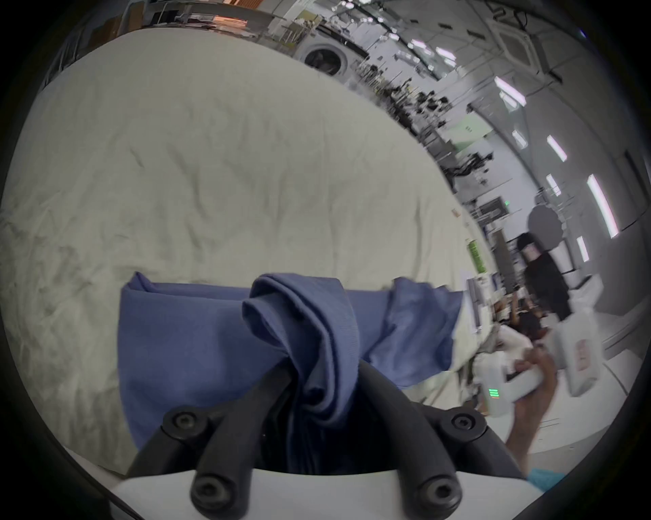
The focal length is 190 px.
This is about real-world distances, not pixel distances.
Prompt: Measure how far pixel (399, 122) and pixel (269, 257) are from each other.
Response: 5150 millimeters

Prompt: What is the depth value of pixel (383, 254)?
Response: 287 millimeters

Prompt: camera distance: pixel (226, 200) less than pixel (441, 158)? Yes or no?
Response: yes

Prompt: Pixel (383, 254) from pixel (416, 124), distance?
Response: 5395 millimeters

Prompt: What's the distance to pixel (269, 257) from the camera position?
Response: 177 millimeters

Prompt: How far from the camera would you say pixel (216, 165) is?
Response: 169 millimeters

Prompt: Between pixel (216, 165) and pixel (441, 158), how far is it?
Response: 5799 millimeters

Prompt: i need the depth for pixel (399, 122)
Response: 3636 millimeters

